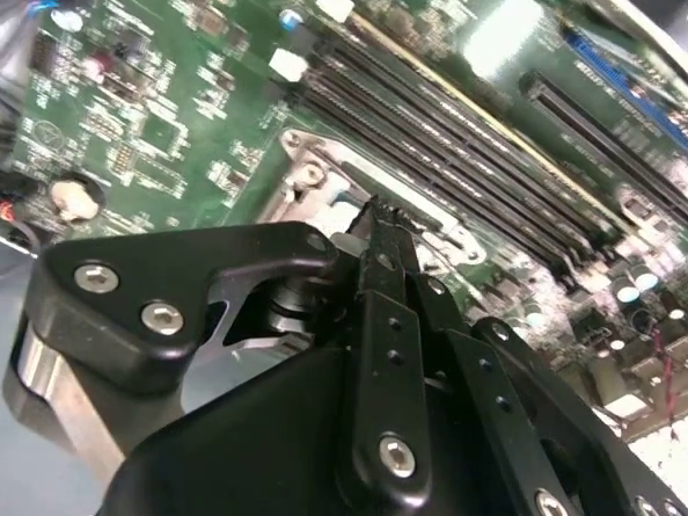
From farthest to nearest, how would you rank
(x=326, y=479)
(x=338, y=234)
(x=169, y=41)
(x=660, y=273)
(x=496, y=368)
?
(x=660, y=273) → (x=169, y=41) → (x=338, y=234) → (x=496, y=368) → (x=326, y=479)

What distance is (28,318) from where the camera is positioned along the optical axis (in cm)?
7.0

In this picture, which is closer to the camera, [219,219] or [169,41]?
[169,41]

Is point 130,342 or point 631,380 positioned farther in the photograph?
point 631,380

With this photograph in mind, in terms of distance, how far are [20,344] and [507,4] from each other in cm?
15.8

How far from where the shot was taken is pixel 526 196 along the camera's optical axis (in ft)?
0.608

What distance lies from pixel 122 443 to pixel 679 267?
0.743 feet

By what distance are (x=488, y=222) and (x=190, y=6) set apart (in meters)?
0.138

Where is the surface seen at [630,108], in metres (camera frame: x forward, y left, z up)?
(0.161, -0.102, 0.053)

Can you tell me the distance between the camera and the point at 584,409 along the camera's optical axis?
0.323 ft

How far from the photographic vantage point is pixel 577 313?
22.1 centimetres

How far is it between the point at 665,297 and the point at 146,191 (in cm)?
23.9

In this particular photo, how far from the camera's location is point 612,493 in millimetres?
78

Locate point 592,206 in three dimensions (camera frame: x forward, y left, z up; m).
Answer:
(0.183, -0.100, 0.021)

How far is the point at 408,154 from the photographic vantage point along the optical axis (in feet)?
0.583

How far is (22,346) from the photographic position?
0.240 feet

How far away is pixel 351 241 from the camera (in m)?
0.131

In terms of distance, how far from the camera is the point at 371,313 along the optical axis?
0.297 feet

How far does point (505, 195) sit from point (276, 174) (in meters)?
0.094

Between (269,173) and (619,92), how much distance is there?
0.133 meters

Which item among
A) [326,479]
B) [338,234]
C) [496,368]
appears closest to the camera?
[326,479]

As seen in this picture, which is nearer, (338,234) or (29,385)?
(29,385)

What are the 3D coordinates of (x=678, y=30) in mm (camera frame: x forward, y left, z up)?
(86, -64, 44)
